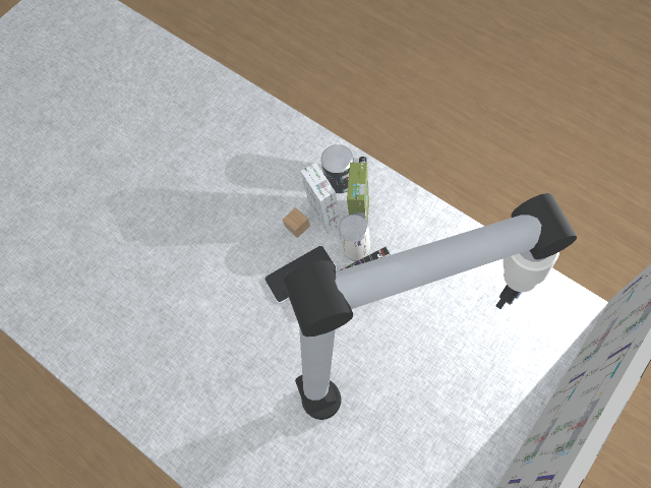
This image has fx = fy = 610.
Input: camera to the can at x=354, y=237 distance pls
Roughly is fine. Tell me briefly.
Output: Maybe 1.3 m.
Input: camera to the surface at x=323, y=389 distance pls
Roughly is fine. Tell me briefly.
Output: Maybe 1.1 m.
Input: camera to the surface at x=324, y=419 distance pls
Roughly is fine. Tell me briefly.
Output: Maybe 1.3 m.
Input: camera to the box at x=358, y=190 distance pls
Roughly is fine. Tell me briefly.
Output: Maybe 1.3 m.
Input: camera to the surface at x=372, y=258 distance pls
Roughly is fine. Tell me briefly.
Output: Maybe 1.3 m.
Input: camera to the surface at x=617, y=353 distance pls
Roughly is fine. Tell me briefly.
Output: Maybe 0.9 m.
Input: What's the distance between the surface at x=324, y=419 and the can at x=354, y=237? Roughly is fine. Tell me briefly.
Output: ~0.4 m
